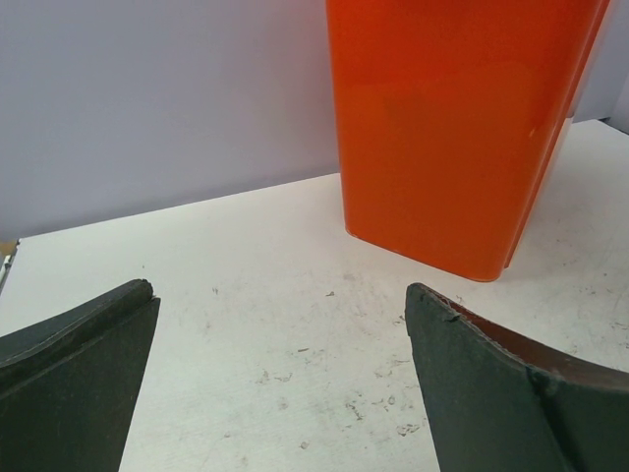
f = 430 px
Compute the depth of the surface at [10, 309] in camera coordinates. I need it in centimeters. 56
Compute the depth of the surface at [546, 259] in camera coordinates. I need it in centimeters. 58
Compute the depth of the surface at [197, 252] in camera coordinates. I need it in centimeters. 63
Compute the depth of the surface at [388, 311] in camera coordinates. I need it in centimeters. 52
